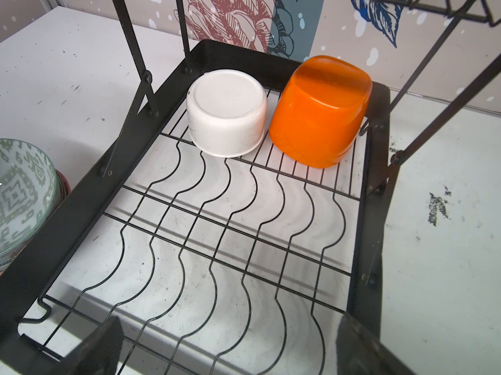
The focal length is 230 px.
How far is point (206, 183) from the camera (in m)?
0.30
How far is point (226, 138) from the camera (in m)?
0.27
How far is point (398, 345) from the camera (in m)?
0.22
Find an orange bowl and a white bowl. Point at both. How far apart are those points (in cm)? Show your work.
Orange bowl: at (319, 113), depth ≈ 24.5 cm
White bowl: at (225, 96), depth ≈ 27.7 cm
Offset across the image ≈ 10.7 cm
Depth offset = 27.7 - 24.5 = 3.2 cm
Total distance = √(offset across the image² + depth offset²) = √(10.7² + 3.2²) = 11.2 cm
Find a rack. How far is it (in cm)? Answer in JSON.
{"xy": [196, 215], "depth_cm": 26.9}
